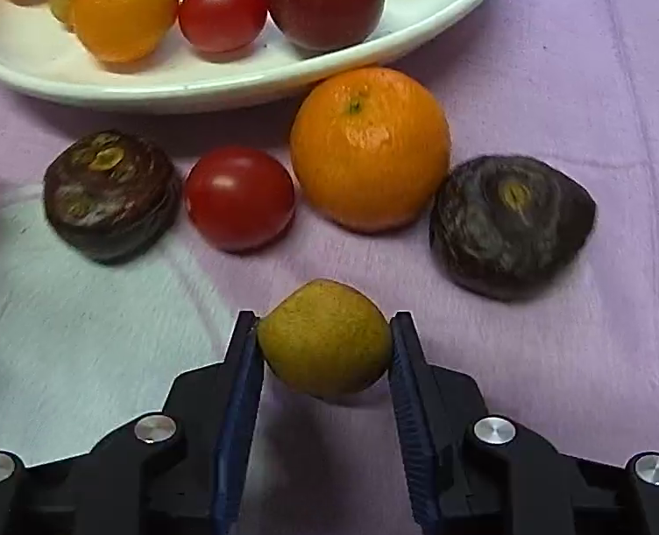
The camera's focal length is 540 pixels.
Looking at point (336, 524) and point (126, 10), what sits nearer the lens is point (336, 524).
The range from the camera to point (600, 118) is 17.6 cm.
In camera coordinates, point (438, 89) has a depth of 18.2 cm.
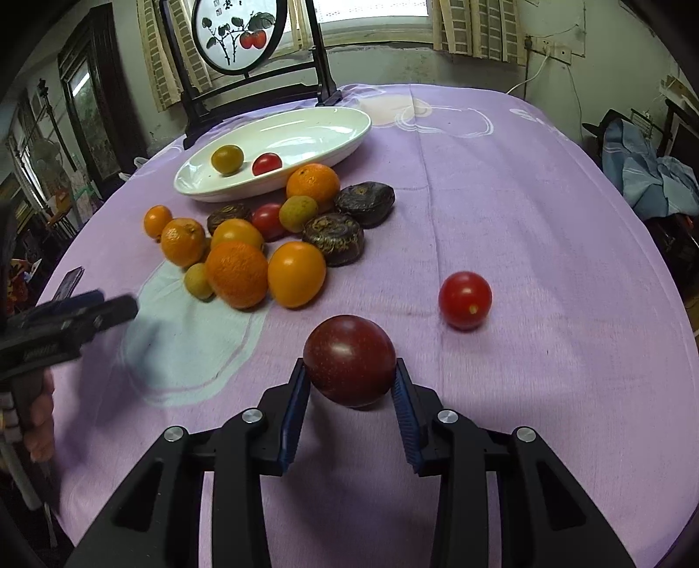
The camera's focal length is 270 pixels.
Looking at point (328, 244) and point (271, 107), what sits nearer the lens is point (328, 244).
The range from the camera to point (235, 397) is 13.2 cm.
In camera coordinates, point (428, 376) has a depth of 12.6 cm.
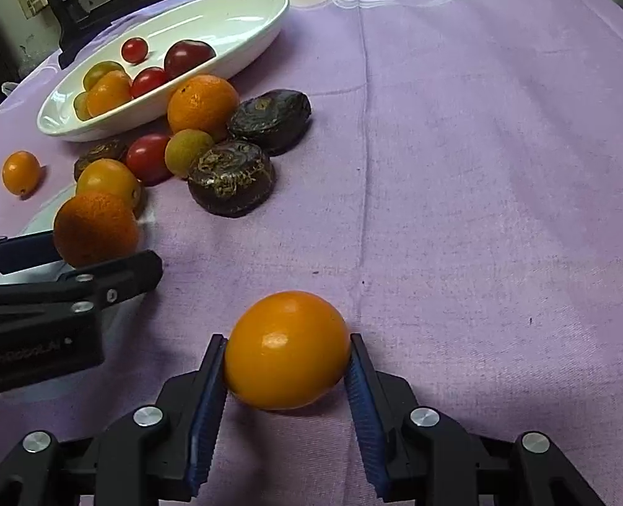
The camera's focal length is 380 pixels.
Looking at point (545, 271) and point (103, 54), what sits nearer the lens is point (545, 271).
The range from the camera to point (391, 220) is 15.7 cm.
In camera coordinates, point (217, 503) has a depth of 10.3 cm.
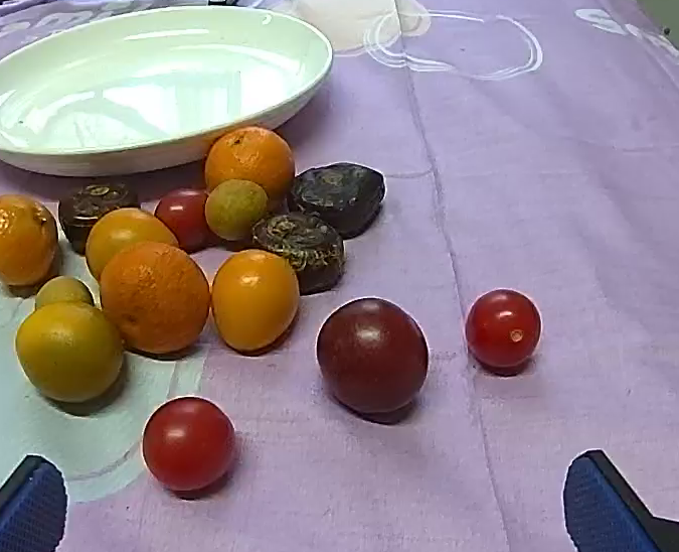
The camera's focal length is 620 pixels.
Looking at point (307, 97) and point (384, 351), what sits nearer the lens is point (384, 351).
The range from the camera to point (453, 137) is 37.0 cm.
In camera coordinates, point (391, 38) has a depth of 48.2 cm.
